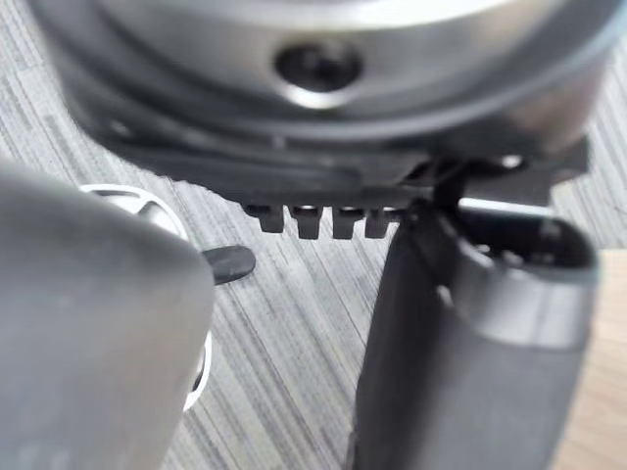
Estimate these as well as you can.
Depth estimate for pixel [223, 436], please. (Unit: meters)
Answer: Depth: 0.623m.
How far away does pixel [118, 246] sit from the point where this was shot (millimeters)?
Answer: Roughly 137mm from the viewpoint.
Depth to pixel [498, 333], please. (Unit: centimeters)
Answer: 4.0cm.
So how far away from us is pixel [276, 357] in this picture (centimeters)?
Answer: 64.0cm, roughly.
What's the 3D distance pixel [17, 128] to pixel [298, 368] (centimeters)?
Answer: 68.5cm
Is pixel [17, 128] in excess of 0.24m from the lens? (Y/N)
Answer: Y.
